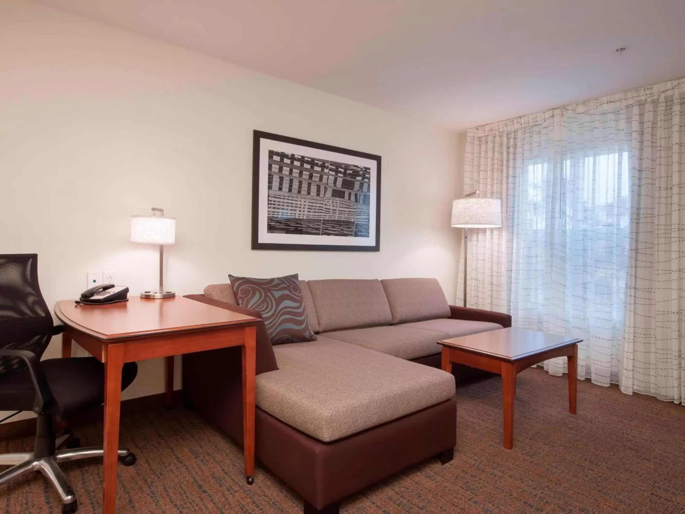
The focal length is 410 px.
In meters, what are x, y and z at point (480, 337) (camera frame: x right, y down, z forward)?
(0.93, 0.55, 2.80)

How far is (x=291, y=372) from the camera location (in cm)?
200

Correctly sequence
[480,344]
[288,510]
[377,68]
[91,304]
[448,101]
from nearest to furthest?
[288,510], [91,304], [480,344], [377,68], [448,101]

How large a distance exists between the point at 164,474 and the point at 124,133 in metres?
1.96

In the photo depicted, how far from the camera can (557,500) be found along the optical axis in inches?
70.1

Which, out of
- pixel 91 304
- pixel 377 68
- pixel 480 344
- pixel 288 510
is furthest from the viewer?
pixel 377 68

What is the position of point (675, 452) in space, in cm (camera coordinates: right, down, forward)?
(182, 107, 230)

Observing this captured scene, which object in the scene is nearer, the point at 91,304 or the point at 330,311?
the point at 91,304

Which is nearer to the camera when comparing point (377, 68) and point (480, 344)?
point (480, 344)

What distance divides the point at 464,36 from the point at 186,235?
7.23 feet

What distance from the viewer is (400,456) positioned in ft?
5.95

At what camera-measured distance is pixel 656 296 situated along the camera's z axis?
321 cm

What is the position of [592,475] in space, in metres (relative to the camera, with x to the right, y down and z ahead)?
(1.20, 1.05, 2.00)

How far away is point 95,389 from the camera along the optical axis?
167 cm

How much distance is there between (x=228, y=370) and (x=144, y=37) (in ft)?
7.06

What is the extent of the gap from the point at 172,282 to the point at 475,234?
314cm

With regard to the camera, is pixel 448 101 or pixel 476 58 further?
pixel 448 101

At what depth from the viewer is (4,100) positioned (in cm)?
211

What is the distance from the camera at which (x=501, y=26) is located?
2438 millimetres

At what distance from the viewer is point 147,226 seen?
2.31 meters

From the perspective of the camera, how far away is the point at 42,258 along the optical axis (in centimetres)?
224

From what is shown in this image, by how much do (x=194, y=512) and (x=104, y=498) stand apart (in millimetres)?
344

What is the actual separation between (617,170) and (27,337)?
422 centimetres
